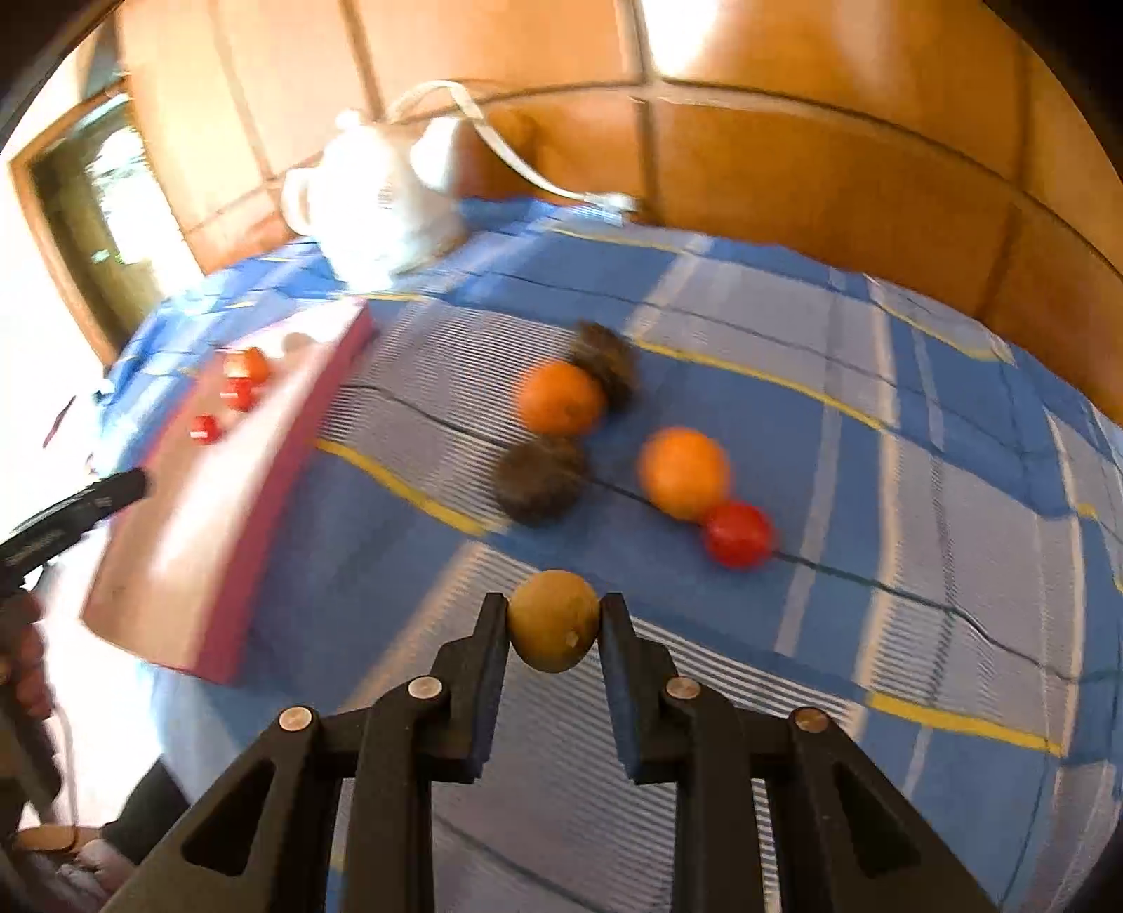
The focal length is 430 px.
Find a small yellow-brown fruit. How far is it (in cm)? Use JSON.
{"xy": [552, 609], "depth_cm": 10.6}
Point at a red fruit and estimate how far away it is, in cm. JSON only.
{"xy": [738, 534], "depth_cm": 15.4}
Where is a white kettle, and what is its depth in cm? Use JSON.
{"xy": [376, 220], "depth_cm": 32.2}
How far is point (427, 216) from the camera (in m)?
0.344
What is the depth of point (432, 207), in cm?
34.3
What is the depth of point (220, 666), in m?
0.143
